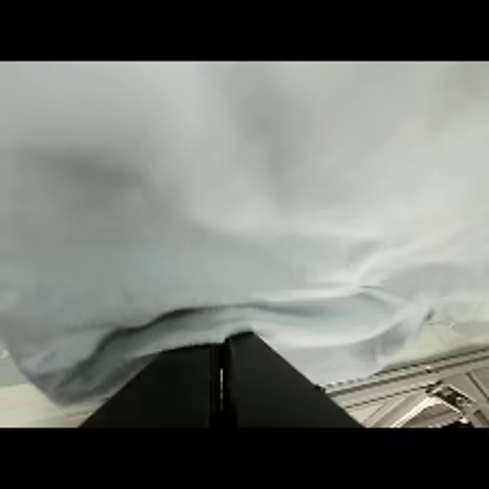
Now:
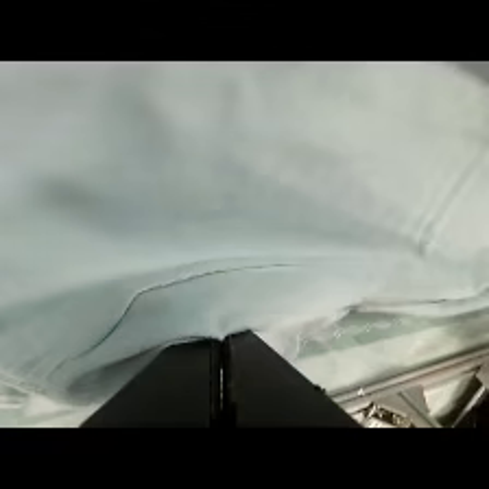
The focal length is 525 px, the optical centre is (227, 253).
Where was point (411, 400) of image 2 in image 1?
[481, 384]
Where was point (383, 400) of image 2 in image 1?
[450, 379]
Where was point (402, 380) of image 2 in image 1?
[474, 363]
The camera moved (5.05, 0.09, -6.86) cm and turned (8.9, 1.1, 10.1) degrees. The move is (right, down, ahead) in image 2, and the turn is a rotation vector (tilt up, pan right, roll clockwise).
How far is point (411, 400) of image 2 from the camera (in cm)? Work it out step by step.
Same point in image 1: (481, 384)
Lens distortion: small
Corrected for the turn = (481, 384) rotated by (-8.9, -1.1, -10.1) degrees = (507, 424)
Disparity in x = 507 − 411 = 96 px
Pixels from centre = 507 − 227 = 280 px
Depth = (focal length × move right − pixels from centre × move ahead) ÷ disparity = (525 × 5.05 − 280 × (-6.86)) ÷ 96 = (2651.25 − (-1920.8)) ÷ 96 = 4572.05 ÷ 96 = 47.6 cm
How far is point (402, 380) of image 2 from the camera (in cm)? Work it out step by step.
Same point in image 1: (474, 363)
Lens distortion: small
Corrected for the turn = (474, 363) rotated by (-8.9, -1.1, -10.1) degrees = (494, 403)
Disparity in x = 494 − 402 = 92 px
Pixels from centre = 494 − 227 = 267 px
Depth = (focal length × move right − pixels from centre × move ahead) ÷ disparity = (525 × 5.05 − 267 × (-6.86)) ÷ 92 = (2651.25 − (-1831.62)) ÷ 92 = 4482.87 ÷ 92 = 48.7 cm
